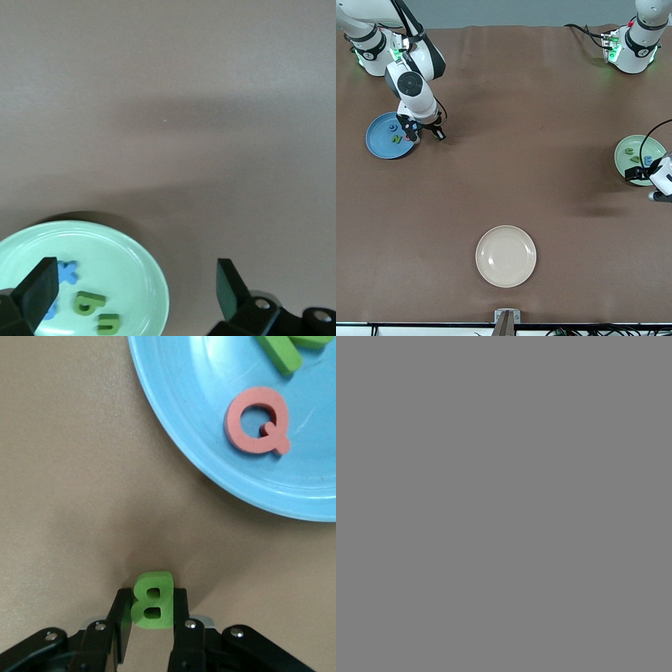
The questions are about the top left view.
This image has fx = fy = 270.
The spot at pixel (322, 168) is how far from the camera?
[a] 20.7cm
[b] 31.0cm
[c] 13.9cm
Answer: b
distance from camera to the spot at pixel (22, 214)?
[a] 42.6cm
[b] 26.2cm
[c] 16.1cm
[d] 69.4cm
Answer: b
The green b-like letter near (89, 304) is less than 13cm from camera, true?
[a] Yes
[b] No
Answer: b
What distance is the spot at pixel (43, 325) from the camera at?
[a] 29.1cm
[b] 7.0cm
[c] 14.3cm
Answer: a
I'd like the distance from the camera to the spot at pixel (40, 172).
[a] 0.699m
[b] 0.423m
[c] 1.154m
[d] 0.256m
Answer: d
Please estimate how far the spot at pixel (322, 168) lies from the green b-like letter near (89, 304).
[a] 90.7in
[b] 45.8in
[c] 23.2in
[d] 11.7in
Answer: d
